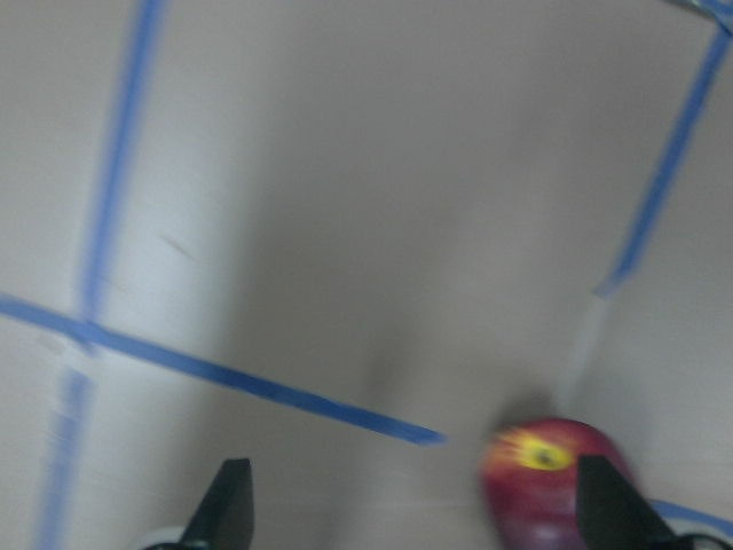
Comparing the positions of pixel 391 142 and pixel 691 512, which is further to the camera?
pixel 691 512

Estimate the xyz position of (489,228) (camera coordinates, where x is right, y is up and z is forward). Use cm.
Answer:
(4.9, 2.0, 23.4)

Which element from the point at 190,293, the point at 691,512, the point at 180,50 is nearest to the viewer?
the point at 180,50

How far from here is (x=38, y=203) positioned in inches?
8.52

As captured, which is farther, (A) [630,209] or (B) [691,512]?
(B) [691,512]

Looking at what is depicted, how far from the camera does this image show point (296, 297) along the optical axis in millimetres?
235

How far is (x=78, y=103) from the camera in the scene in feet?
0.684

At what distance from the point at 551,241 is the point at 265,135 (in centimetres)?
13.1

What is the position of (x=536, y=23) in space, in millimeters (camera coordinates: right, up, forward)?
(64, 100, 214)

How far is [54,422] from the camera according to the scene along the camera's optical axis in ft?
0.784

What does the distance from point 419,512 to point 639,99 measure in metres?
0.213

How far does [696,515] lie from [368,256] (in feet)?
0.718

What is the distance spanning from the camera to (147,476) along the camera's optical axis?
24.8cm

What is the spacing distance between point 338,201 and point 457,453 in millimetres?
132

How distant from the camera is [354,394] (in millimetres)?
247

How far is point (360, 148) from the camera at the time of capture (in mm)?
223

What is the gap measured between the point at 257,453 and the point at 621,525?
0.574 ft

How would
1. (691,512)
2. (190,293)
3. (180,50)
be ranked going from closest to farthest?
1. (180,50)
2. (190,293)
3. (691,512)

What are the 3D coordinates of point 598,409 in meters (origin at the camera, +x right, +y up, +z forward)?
(0.106, -0.065, 0.254)

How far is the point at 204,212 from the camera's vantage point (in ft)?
0.733

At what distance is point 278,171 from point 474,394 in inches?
5.27

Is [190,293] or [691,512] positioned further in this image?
[691,512]

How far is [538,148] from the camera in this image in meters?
0.226
